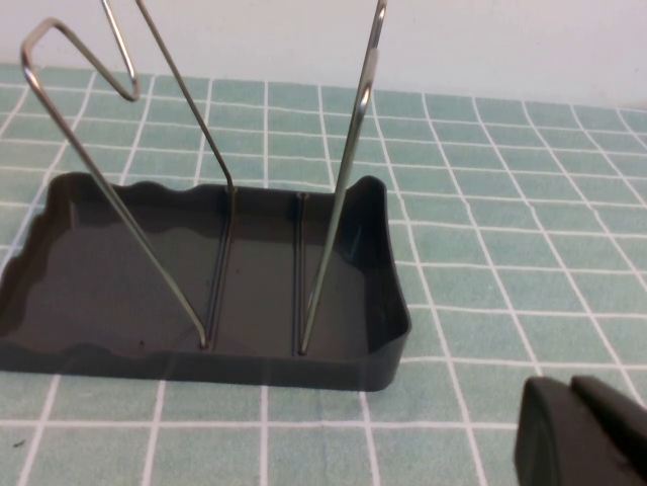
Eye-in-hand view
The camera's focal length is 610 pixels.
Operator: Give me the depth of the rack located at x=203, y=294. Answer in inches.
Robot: About 16.3in.
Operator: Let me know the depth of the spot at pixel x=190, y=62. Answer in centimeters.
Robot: Its depth is about 63.5cm.
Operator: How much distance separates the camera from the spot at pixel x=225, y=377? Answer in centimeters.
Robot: I'd say 35.4cm.
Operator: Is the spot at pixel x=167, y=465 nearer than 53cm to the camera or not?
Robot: yep
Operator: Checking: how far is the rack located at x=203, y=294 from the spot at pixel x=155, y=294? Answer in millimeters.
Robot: 32mm
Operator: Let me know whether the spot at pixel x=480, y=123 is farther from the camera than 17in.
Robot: yep
